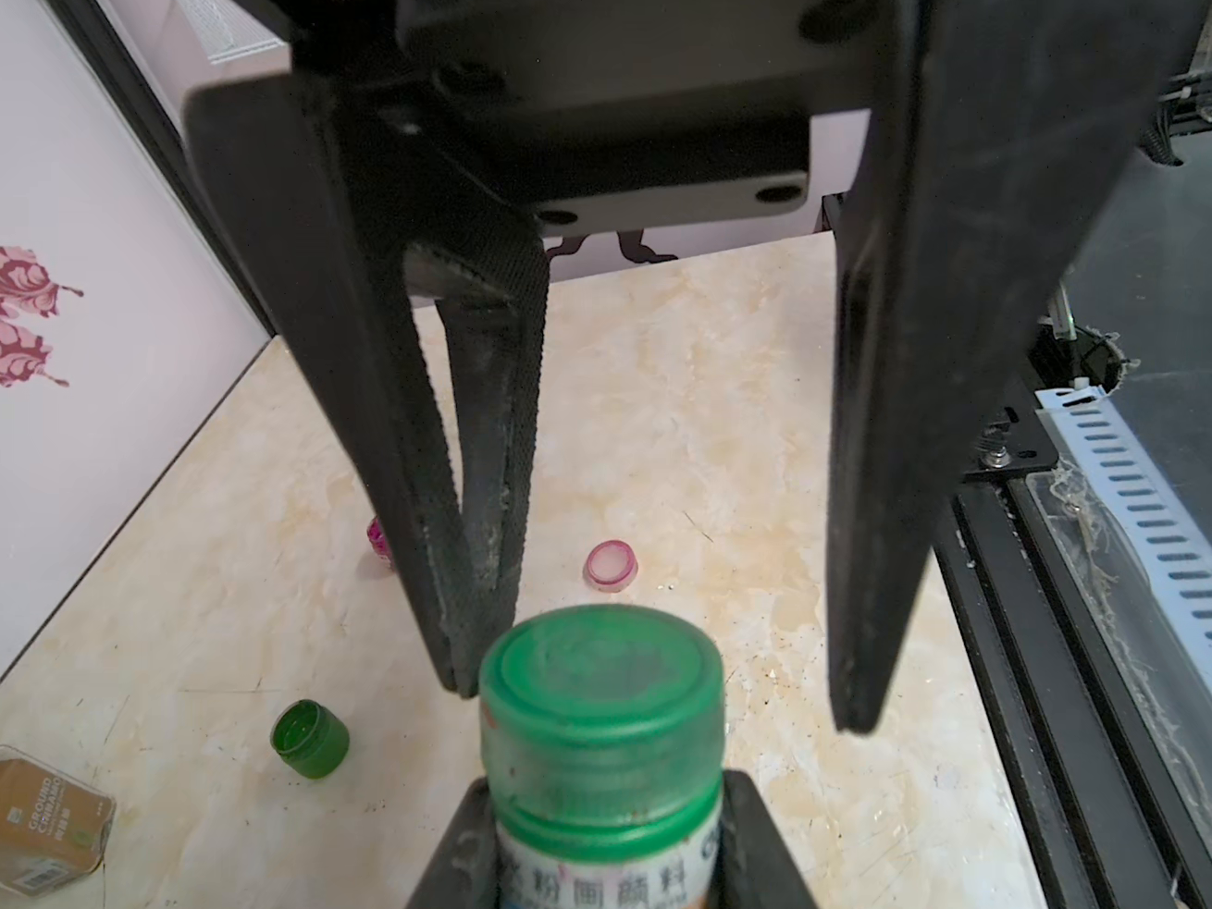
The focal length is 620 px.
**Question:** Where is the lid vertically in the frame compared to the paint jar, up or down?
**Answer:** Up

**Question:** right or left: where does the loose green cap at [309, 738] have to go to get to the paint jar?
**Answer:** Right

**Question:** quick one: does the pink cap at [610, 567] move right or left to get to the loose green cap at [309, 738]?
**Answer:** Left

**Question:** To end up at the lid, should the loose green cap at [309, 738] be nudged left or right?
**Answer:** Right

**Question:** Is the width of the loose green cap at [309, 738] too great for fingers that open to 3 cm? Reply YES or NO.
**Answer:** YES

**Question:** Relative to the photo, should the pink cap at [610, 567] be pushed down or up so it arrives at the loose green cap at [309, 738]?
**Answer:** Down

